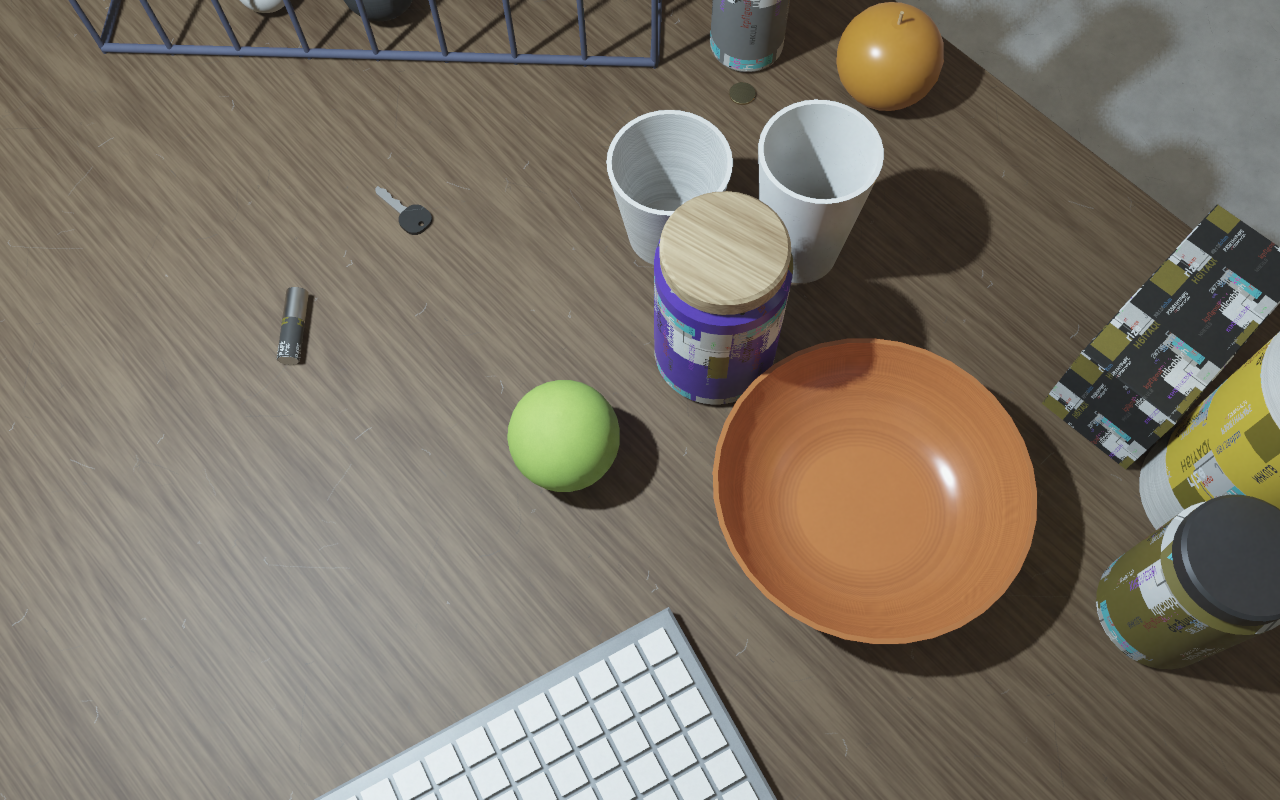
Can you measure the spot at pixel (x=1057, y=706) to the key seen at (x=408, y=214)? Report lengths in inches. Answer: ~20.2 in.
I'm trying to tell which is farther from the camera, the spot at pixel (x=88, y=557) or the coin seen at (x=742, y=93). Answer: The coin seen at (x=742, y=93).
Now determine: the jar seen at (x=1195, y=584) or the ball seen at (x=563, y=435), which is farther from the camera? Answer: The ball.
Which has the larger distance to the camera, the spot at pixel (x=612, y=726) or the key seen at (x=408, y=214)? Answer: The key seen at (x=408, y=214).
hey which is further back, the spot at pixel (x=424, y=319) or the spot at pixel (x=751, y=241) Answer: The spot at pixel (x=424, y=319).
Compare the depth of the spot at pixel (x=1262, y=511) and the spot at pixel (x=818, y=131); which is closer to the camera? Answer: The spot at pixel (x=1262, y=511).
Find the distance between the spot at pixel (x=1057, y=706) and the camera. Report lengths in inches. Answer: ~25.8 in.
